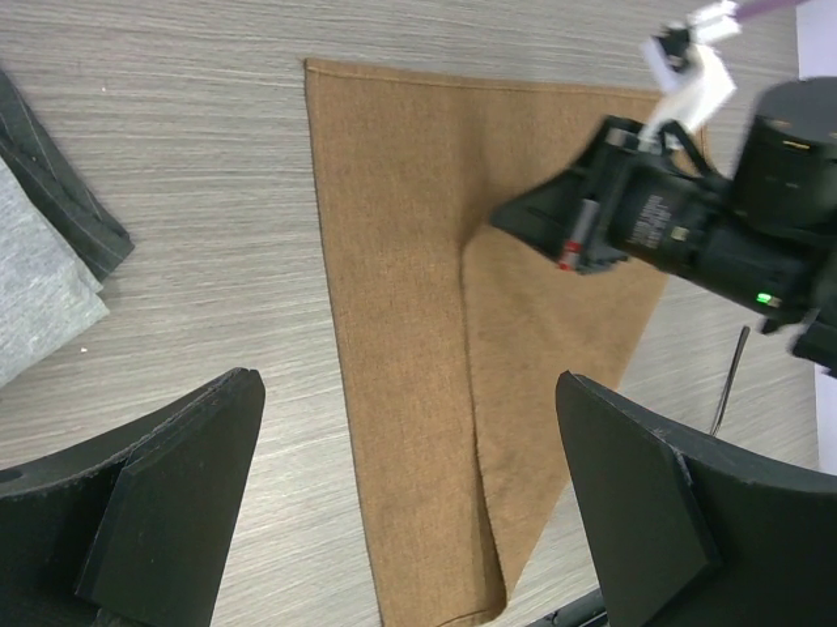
I need to move sideways to line up with the grey cloth at pixel (50, 301), and the move is 193 millimetres to the left.
The distance between the camera and the grey cloth at pixel (50, 301) comes out to 271 millimetres.
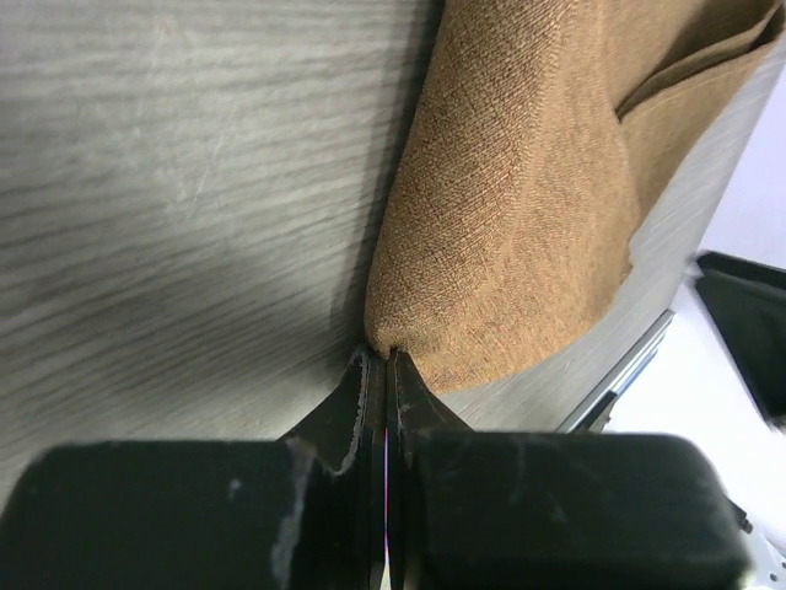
I need to move sideways to line up with the fabric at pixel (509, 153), and the move is 35 millimetres to the right.
The distance between the camera and the fabric comes out to 132 millimetres.
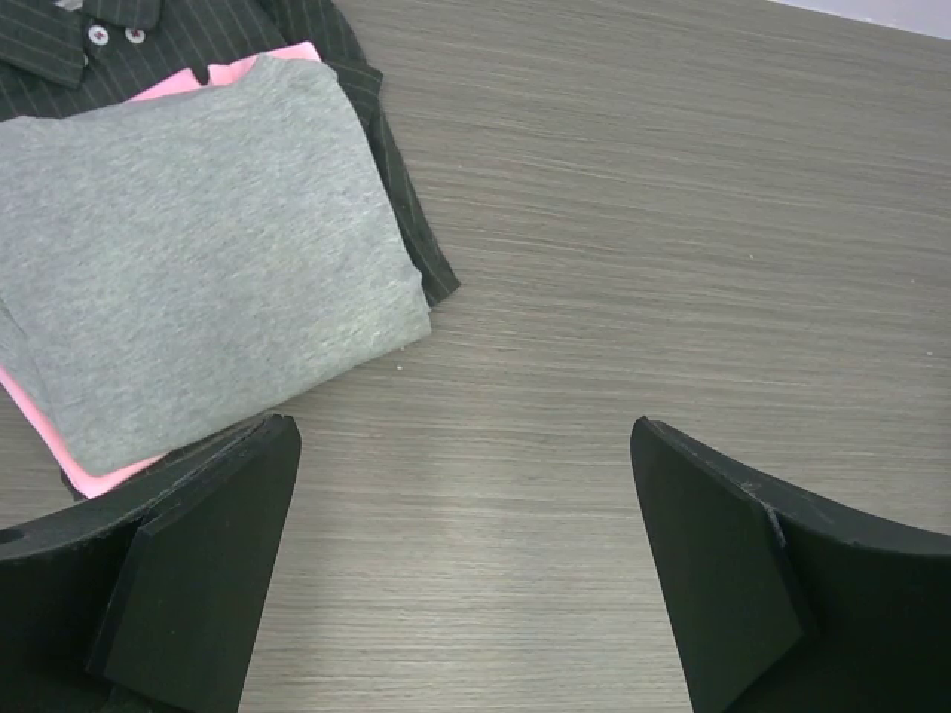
I need to move sideways to line up with the grey cloth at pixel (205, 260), and the move is 157 millimetres to the left.
The distance between the camera and the grey cloth comes out to 347 millimetres.
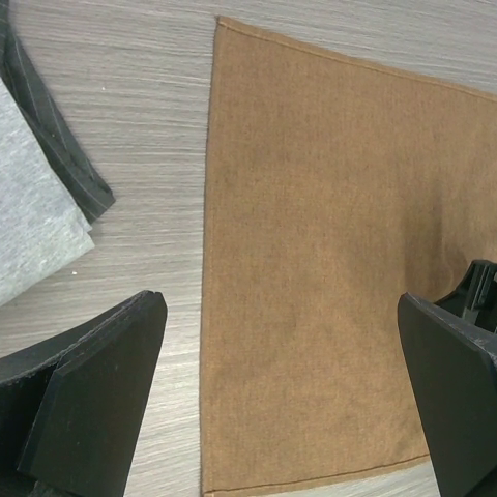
I need to move sideways to line up with the fabric at pixel (361, 178), and the move is 87 millimetres to the right.
The distance between the camera and the fabric at pixel (361, 178) comes out to 463 millimetres.
